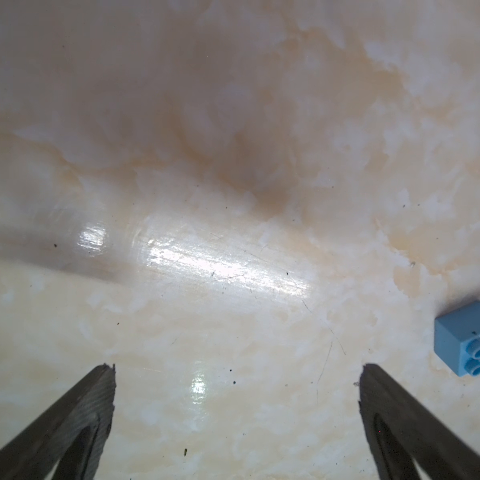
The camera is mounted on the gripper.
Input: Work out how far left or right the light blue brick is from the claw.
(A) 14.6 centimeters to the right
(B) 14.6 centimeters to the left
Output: (A)
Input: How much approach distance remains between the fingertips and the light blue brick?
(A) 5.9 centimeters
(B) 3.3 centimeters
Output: (A)
